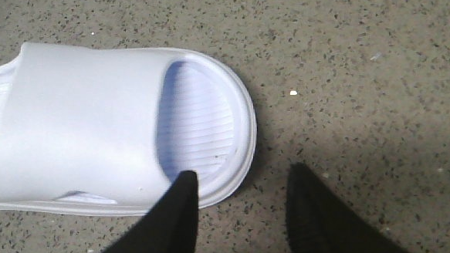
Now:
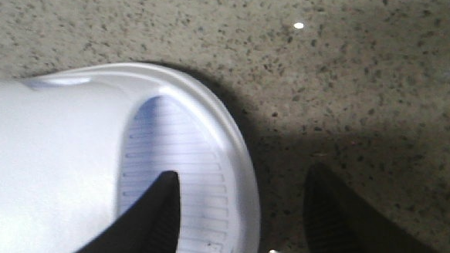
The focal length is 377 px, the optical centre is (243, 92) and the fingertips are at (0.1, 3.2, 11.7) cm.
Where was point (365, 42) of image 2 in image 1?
[323, 39]
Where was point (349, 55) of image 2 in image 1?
[313, 47]
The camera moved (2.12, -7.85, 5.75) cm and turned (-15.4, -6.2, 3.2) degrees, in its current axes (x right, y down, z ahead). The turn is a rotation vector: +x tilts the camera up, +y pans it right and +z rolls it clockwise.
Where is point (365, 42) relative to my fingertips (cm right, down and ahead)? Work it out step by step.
Match in image 1: (323, 39)
Lens distortion: small
Corrected for the turn = (323, 39) rotated by (15.4, 6.2, -3.2) degrees = (369, -81)
Parallax in y = -81 − 42 = -123 px
Pixels from centre = -81 − 92 = -173 px
Depth = (focal length × move down − pixels from centre × move ahead) ÷ parallax = (377 × (-7.85) − (-173) × 5.75) ÷ (-123) = (-2959.45 − (-994.75)) ÷ (-123) = -1964.7 ÷ (-123) = 16.0 cm
Right of the camera = (x − centre x) × depth ÷ focal length = (365 − 243) × 16.0 ÷ 377 = 5.2 cm
Down from the camera = (y − centre y) × depth ÷ focal length = (42 − 92) × 16.0 ÷ 377 = -2.1 cm
Offset = (right, down, depth) − fingertips = (5.2, -2.1, 16.0) − (0.1, 3.2, 11.7) = (5.1, -5.3, 4.3) cm
Would the fingertips close on that exact spot? no
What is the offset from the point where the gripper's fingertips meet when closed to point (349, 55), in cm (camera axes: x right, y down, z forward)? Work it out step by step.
Match in image 1: (313, 47)
Lens distortion: small
Corrected for the turn = (313, 47) rotated by (15.4, 6.2, -3.2) degrees = (358, -70)
Parallax in y = -70 − 55 = -125 px
Pixels from centre = -70 − 92 = -162 px
Depth = (focal length × move down − pixels from centre × move ahead) ÷ parallax = (377 × (-7.85) − (-162) × 5.75) ÷ (-125) = (-2959.45 − (-931.5)) ÷ (-125) = -2027.95 ÷ (-125) = 16.2 cm
Right of the camera = (x − centre x) × depth ÷ focal length = (349 − 243) × 16.2 ÷ 377 = 4.6 cm
Down from the camera = (y − centre y) × depth ÷ focal length = (55 − 92) × 16.2 ÷ 377 = -1.6 cm
Offset = (right, down, depth) − fingertips = (4.6, -1.6, 16.2) − (0.1, 3.2, 11.7) = (4.5, -4.8, 4.5) cm
Would the fingertips close on that exact spot? no
